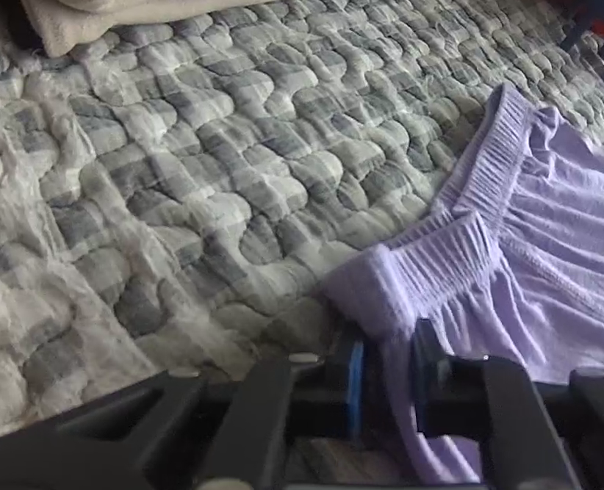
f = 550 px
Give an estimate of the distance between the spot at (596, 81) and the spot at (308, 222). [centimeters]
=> around 32.8cm
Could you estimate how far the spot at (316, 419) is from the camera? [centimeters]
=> around 9.7cm
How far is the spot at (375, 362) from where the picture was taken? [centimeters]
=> around 15.3cm
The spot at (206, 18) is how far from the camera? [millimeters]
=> around 233mm
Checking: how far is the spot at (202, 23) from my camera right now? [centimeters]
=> around 23.0cm
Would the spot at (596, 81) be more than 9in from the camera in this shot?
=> yes
